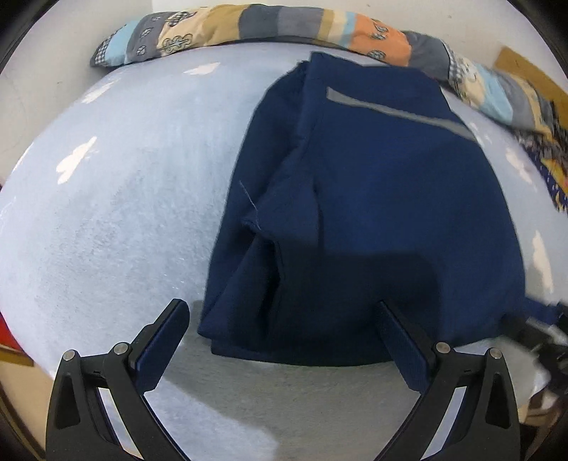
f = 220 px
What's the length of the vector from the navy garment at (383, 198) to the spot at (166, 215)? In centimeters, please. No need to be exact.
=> roughly 16 centimeters
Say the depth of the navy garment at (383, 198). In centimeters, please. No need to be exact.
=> roughly 13 centimeters
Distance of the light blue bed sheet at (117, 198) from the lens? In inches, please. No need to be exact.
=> roughly 6 inches
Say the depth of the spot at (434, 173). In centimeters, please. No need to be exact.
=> roughly 14 centimeters
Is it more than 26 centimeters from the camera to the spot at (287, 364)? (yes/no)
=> no
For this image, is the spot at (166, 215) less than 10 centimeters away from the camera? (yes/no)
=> no
